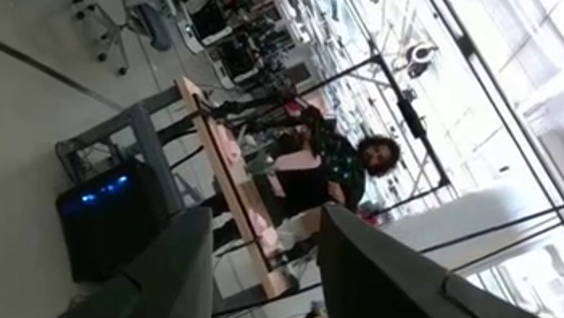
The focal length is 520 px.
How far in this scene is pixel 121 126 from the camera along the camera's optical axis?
2722mm

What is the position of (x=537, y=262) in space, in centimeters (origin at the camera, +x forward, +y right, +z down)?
(420.4, 188.6, 76.6)

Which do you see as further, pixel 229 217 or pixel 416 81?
pixel 416 81

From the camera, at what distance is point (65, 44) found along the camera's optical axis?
335.5 cm

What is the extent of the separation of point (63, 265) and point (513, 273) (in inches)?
131.36

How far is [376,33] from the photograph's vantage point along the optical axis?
4.492m

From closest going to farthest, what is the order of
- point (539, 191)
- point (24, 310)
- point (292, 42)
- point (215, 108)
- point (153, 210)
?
point (24, 310) → point (153, 210) → point (215, 108) → point (539, 191) → point (292, 42)

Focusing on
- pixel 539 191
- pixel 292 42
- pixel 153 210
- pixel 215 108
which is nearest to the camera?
pixel 153 210

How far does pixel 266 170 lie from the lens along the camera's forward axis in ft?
9.616

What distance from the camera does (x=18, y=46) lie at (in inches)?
107.45

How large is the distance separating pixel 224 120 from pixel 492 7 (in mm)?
2264

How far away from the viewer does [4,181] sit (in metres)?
2.156

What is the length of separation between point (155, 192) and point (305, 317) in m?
0.930

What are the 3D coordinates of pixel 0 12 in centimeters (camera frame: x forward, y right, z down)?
(271.1, -157.9, -82.4)

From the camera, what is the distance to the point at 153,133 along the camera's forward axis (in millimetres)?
2686

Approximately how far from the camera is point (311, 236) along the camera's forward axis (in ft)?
9.898

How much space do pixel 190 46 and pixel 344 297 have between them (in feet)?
14.726

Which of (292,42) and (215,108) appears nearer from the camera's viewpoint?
(215,108)

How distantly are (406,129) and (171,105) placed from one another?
1.494m

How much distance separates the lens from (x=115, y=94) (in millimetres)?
3848

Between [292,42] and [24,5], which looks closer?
[24,5]

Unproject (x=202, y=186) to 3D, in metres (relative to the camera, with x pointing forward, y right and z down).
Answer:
(3.696, -0.580, 0.193)

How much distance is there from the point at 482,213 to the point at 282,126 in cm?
140.3
